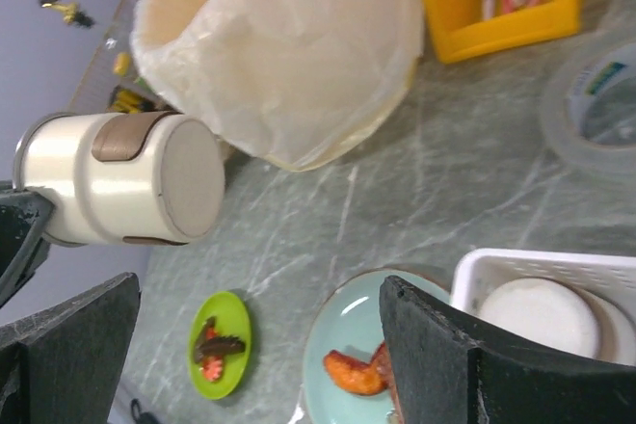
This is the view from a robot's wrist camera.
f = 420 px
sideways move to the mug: left by 6.6 centimeters
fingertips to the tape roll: 34.8 centimeters
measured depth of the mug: 19.2 centimeters
